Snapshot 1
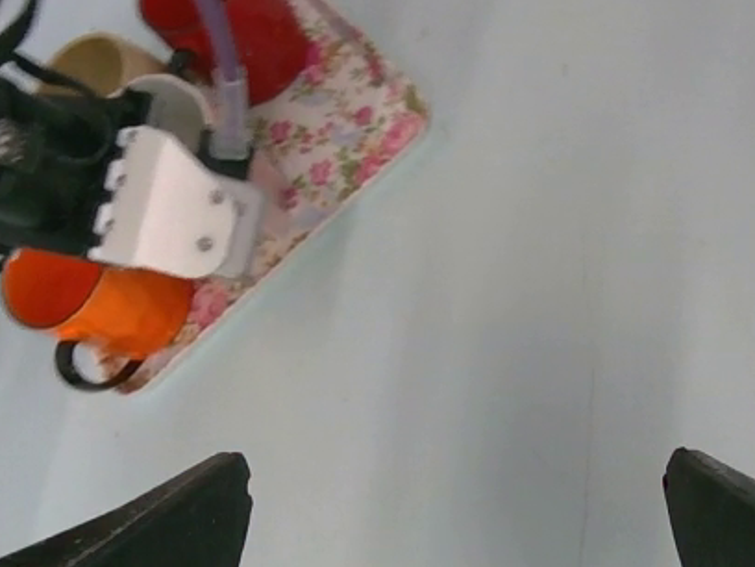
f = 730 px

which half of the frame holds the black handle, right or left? left
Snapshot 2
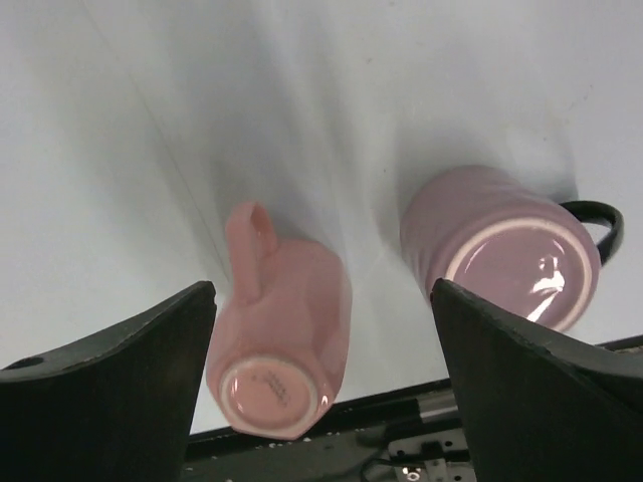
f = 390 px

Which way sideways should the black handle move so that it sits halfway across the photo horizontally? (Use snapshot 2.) left
